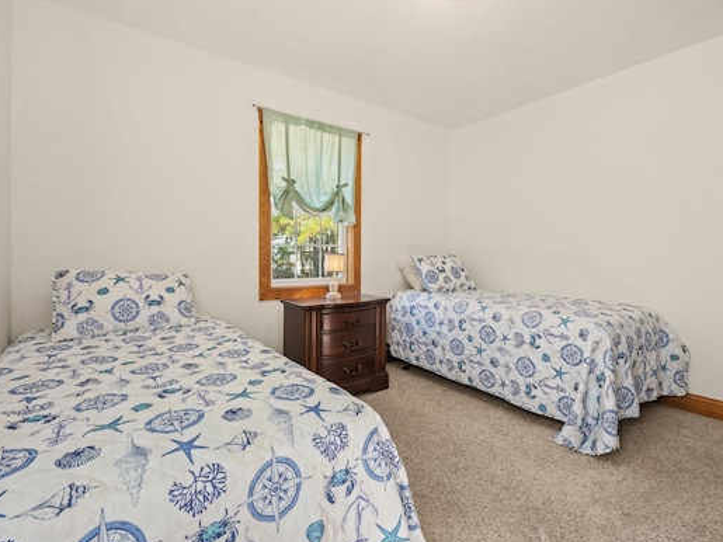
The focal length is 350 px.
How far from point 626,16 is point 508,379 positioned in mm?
2390

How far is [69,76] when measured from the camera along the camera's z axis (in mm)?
2098

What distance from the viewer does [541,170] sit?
3218 mm

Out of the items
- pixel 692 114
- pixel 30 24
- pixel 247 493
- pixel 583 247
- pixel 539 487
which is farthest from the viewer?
pixel 583 247

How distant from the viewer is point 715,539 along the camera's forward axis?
52.1 inches

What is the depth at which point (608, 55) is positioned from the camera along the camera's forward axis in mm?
2472

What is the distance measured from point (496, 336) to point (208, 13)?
2.83 metres

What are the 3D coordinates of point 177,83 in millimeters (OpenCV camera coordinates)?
(-1291, -1318, 2430)

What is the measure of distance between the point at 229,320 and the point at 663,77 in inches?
144

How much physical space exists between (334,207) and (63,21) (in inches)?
82.5

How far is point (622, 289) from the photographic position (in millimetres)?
2714

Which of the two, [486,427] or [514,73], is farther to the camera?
[514,73]

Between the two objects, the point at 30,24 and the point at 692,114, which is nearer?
the point at 30,24

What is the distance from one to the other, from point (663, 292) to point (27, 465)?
3385 millimetres

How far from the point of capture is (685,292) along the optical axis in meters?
2.42

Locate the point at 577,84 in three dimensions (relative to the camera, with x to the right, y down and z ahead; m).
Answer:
(1.84, -1.59, 2.92)

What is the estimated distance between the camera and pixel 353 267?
11.0 ft

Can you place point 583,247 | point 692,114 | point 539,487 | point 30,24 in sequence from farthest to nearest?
1. point 583,247
2. point 692,114
3. point 30,24
4. point 539,487

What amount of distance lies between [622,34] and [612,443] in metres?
2.51

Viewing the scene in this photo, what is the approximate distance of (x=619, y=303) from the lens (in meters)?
2.68

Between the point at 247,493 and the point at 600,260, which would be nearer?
the point at 247,493

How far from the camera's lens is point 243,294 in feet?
8.97

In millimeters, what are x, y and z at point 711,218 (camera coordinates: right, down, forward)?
(2352, -357, 2314)
